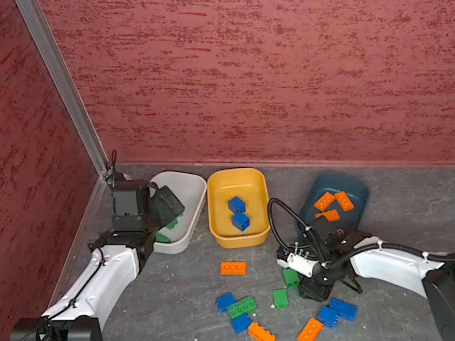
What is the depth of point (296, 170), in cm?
123.9
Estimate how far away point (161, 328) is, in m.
0.906
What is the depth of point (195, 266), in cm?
101.0
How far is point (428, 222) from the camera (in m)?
1.110
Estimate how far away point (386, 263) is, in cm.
63.2
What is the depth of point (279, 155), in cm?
124.9
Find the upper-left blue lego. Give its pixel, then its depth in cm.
(236, 204), 111.7 cm
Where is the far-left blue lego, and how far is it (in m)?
(227, 300), 0.947 m
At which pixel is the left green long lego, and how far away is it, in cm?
(246, 306), 92.2 cm
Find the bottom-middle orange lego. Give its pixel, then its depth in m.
(307, 337), 0.888 m
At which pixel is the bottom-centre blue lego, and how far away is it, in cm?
(241, 221), 107.2 cm
